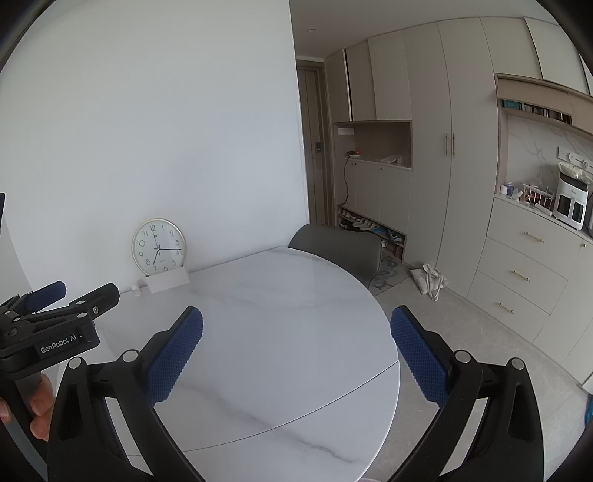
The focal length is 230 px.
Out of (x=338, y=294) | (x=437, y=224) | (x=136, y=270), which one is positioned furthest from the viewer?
(x=437, y=224)

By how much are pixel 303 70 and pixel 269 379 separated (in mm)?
3073

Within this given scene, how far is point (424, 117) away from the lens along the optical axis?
1.385m

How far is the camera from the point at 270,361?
53.6 cm

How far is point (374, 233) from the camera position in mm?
2493

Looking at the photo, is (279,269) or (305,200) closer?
(279,269)

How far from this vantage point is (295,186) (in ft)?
3.439

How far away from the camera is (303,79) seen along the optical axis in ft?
7.571

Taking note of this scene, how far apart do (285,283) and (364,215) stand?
1.930 m

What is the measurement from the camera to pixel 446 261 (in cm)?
162.1

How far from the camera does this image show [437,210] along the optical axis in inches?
62.66

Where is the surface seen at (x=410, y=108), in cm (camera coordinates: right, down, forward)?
(94.6, -111.9, 145.5)

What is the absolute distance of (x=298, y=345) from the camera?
1.897 feet

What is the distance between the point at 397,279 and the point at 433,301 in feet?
1.413

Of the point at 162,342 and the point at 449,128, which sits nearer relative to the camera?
the point at 162,342

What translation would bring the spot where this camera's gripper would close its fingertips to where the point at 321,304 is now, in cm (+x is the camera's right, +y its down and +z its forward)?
(8.4, 16.1, 59.7)

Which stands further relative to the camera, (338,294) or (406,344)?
(338,294)

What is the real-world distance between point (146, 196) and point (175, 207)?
5.22 inches

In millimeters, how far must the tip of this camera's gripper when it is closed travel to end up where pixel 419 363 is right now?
75

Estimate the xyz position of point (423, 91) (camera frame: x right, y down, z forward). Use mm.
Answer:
(995, -1191, 1265)

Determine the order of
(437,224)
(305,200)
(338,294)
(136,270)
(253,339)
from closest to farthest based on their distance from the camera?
(253,339), (338,294), (136,270), (305,200), (437,224)

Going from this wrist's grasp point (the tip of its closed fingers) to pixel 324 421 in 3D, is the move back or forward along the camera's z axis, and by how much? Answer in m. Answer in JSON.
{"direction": "forward", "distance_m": 0.244}

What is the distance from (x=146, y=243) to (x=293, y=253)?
66.4cm

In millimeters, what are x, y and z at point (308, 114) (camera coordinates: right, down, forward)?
(165, -1634, 2532)

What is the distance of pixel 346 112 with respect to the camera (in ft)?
7.183

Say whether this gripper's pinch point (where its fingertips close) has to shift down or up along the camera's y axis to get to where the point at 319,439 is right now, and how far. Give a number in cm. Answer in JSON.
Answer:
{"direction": "down", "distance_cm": 35.9}

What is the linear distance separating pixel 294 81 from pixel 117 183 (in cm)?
85.8
